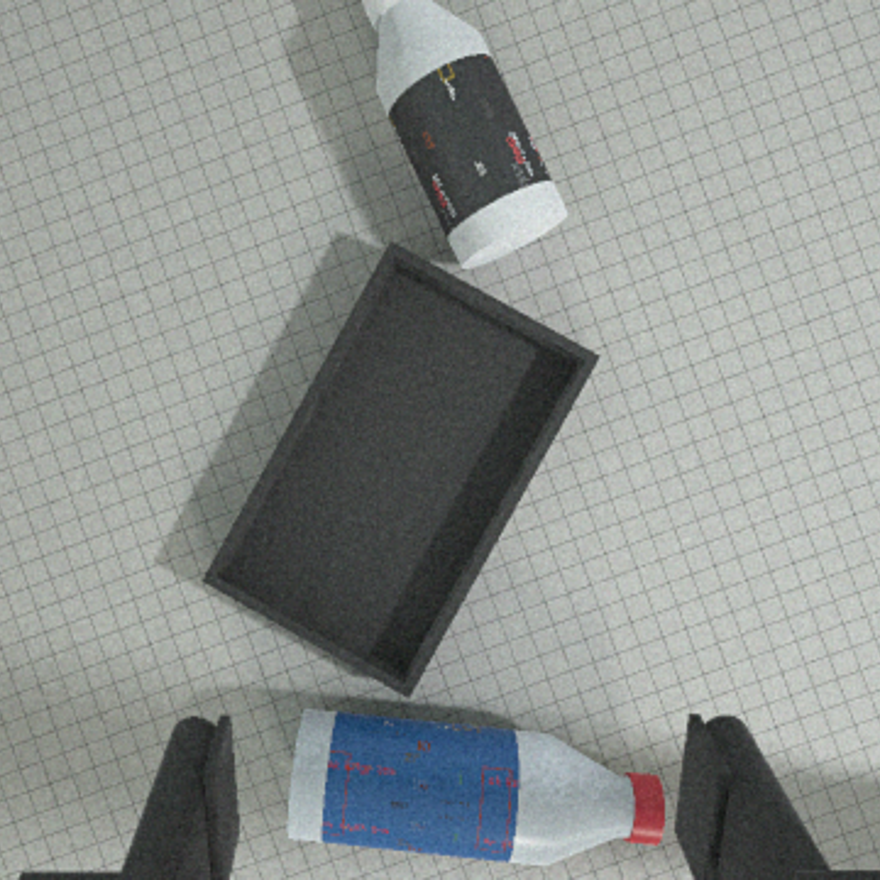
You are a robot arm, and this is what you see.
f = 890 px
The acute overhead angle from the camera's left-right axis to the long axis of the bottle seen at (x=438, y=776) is 5 deg.
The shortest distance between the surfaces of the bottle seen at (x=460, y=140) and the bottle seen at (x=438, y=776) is 0.212 m.
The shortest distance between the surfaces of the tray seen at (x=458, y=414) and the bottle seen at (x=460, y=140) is 0.005 m.
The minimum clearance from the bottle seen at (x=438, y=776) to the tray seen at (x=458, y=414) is 0.010 m.
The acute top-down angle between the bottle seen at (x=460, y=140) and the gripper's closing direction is 65 deg.
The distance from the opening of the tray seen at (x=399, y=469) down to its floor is 0.019 m.
